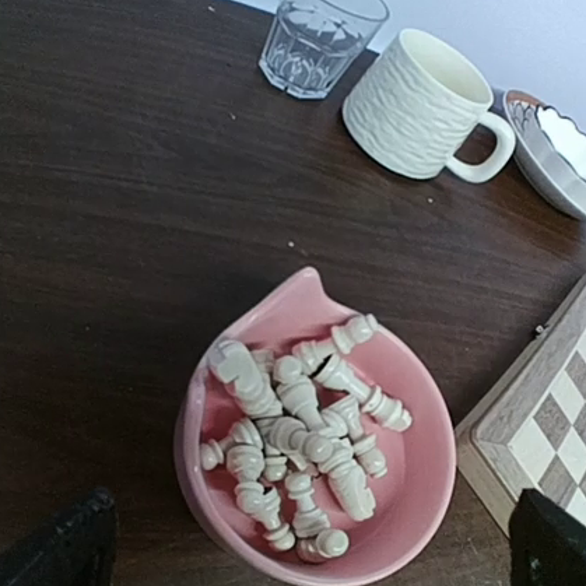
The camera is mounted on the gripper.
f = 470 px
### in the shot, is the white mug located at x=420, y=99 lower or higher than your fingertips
In the shot, the white mug located at x=420, y=99 appears higher than the fingertips.

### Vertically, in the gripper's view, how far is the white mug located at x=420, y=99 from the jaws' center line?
Offset is 73 mm up.

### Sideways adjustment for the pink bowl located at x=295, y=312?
It comes to 9 mm to the left.

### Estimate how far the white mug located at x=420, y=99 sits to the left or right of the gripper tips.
73 mm to the right or so.

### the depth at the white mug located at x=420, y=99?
It's 310 mm away.

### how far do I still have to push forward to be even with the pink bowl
129 mm ahead.

